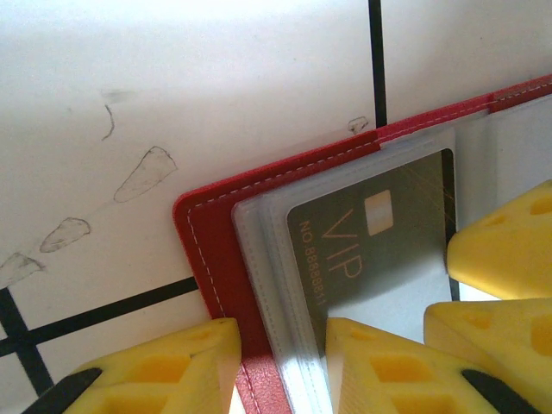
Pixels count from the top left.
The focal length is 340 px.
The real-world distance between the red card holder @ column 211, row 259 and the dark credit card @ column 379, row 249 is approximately 46mm.
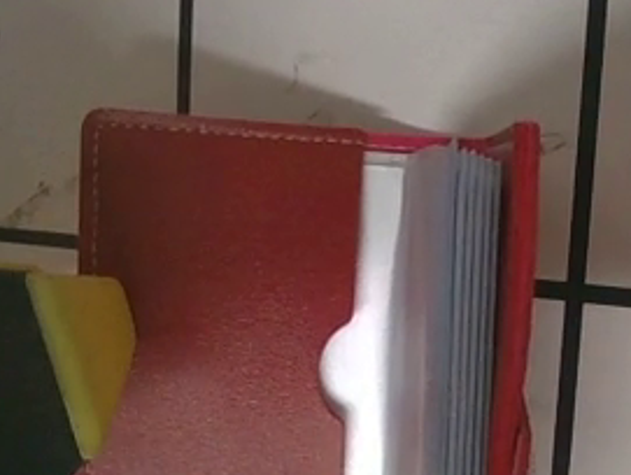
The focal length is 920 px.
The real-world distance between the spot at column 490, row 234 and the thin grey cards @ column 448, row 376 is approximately 22mm.
